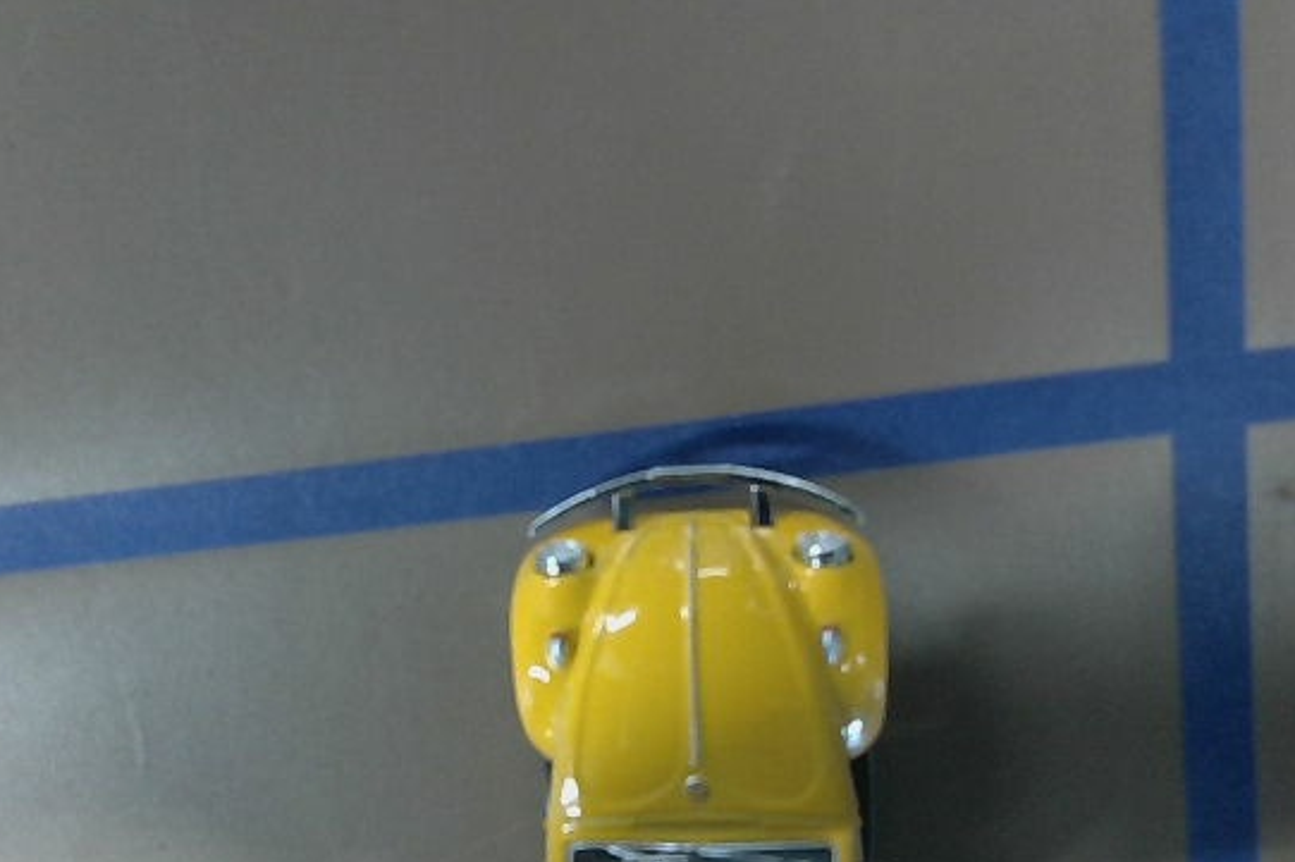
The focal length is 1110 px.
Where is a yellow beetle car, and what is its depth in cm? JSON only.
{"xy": [698, 610], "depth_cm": 13.0}
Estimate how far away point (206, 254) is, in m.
0.157
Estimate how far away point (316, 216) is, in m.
0.155
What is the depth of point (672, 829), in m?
0.127
